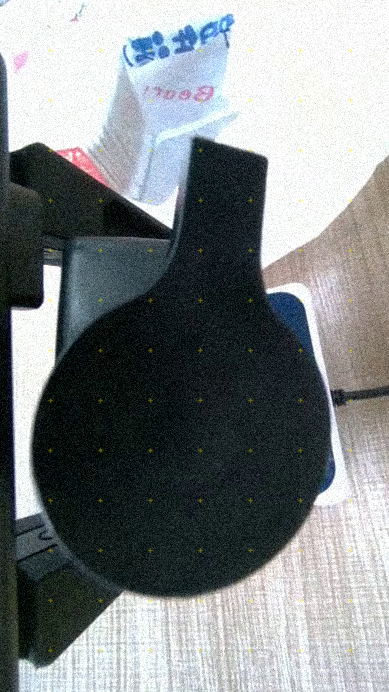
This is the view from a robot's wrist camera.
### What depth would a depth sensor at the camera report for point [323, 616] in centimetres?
16.6

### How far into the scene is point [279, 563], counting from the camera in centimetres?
17.6

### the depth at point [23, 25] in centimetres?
25.6

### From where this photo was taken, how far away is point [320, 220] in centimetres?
22.4

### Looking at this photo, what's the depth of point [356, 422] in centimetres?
18.9

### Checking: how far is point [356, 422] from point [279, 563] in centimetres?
8.4

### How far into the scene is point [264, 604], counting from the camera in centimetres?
17.3

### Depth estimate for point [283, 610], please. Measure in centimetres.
17.0

